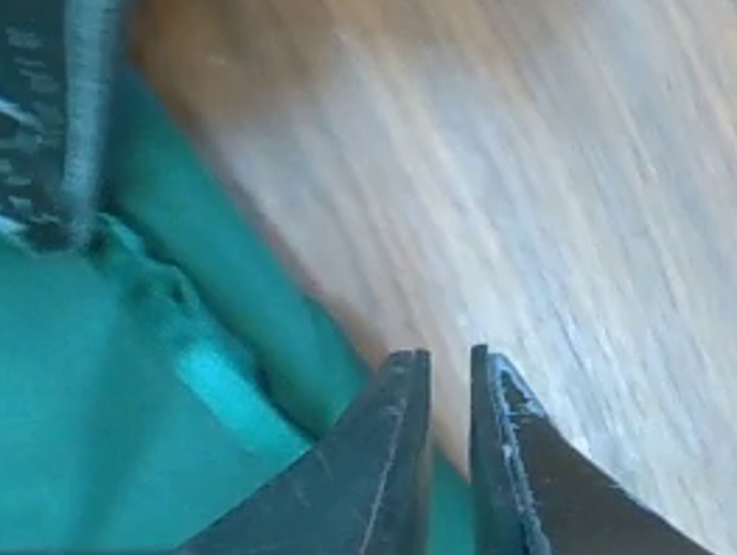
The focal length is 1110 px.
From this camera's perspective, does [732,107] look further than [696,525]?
Yes

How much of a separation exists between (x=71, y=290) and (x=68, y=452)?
0.033 meters

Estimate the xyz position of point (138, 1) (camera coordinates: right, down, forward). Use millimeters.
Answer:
(-49, -60, 241)

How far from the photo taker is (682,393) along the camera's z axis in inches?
9.44

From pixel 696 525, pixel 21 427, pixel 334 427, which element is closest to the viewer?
pixel 696 525

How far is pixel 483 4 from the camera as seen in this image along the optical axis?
23.9cm

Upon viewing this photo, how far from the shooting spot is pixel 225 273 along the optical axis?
0.233 meters

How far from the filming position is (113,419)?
0.230 metres

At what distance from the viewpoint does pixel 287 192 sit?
24.1cm

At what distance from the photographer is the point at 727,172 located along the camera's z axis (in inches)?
9.40

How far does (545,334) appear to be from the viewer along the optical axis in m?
0.240

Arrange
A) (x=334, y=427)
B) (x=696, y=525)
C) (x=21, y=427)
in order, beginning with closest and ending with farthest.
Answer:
(x=696, y=525) < (x=334, y=427) < (x=21, y=427)

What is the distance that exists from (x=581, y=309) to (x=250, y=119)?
0.272ft

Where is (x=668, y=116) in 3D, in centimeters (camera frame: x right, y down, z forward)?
(6.6, -3.6, 23.9)

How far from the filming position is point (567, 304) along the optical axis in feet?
0.787

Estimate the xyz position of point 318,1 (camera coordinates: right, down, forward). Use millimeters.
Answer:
(-11, -60, 240)

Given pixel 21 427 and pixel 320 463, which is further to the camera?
pixel 21 427

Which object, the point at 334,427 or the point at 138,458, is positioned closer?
the point at 334,427

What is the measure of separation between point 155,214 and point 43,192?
1.05 inches

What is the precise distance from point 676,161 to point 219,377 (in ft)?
0.357

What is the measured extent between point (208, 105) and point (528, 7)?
0.239ft

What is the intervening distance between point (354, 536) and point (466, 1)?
17.3cm

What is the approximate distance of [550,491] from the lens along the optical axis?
0.315 ft
